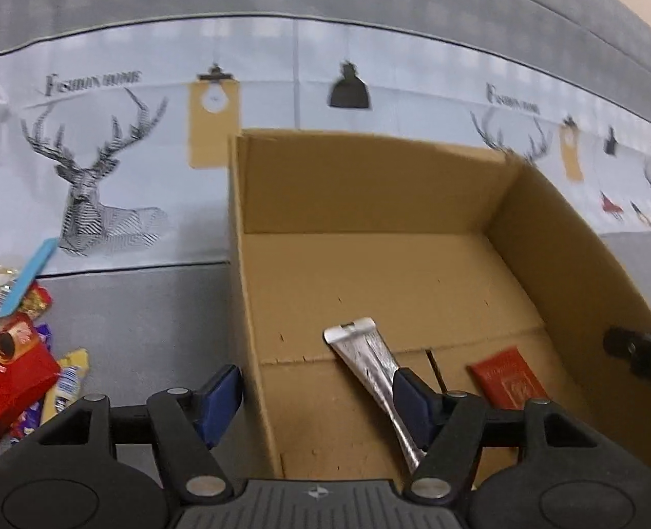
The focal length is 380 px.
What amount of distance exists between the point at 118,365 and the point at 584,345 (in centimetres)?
38.4

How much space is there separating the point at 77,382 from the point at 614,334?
0.416 m

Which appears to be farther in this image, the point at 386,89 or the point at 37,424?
the point at 386,89

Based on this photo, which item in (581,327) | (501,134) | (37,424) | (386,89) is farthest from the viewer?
(501,134)

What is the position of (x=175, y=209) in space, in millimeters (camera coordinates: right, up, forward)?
(-157, 59, 379)

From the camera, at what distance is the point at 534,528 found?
0.137ft

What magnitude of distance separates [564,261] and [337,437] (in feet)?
0.818

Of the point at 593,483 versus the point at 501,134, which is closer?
the point at 593,483

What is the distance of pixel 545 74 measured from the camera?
53.5cm

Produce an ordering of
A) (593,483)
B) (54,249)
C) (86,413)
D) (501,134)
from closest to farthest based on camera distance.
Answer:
(593,483)
(86,413)
(54,249)
(501,134)

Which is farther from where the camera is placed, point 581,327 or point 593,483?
point 581,327

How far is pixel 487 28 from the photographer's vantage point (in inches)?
18.67

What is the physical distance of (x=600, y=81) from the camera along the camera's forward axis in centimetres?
56.9

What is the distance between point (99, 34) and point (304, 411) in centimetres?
47.0

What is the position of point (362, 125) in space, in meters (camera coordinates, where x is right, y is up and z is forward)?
(0.047, 0.176, 0.461)

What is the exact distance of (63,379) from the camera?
0.215m

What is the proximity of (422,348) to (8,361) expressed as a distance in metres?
0.314

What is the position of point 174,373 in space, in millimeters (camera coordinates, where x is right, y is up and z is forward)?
(-114, -81, 263)

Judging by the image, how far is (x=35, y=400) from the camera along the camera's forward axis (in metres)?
0.195

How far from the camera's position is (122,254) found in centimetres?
33.2

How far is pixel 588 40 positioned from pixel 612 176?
297 millimetres

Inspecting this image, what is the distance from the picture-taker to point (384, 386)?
239 millimetres

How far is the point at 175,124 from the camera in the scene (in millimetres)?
394
